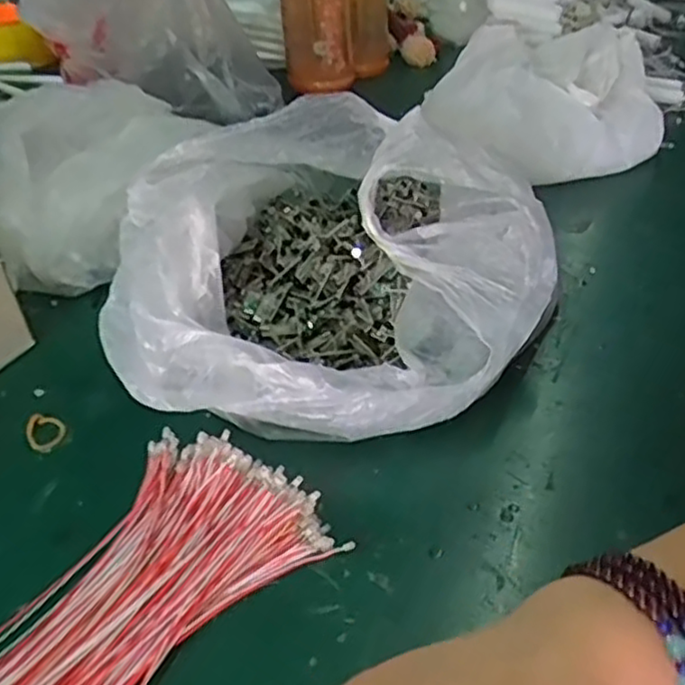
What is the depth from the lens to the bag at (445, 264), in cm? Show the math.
Edge pixels: (110, 285), (558, 283)
True size parallel to the image plane ≈ 29.1 cm
Apparent size = √((558 − 110)² + (285 − 283)²) = 448 px
Focal length ≈ 690 px
Distance from the camera = focal length × true size ÷ apparent size = 690 × 29.1 ÷ 448 = 44.8 cm
